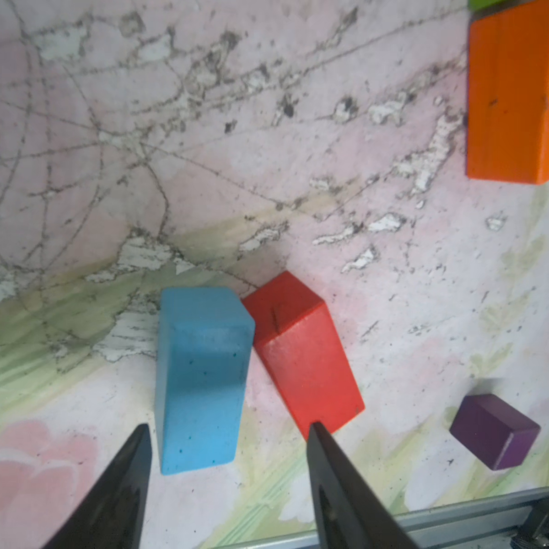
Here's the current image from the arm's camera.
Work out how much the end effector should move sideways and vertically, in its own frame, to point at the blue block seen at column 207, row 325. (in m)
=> left by 0.008 m, up by 0.030 m
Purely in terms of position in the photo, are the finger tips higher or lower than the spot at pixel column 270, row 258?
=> lower
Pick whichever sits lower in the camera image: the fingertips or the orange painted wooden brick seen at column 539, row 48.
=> the fingertips
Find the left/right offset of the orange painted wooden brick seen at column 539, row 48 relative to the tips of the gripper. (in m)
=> right by 0.105 m
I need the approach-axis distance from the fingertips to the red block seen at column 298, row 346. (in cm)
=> 2.4 cm
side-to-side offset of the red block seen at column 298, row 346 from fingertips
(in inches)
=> right by 0.9 in
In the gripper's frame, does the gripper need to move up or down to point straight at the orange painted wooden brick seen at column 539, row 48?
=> up
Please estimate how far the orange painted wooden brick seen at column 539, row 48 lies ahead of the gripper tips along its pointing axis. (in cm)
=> 6.3 cm
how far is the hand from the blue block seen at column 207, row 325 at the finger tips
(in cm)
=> 3.5 cm
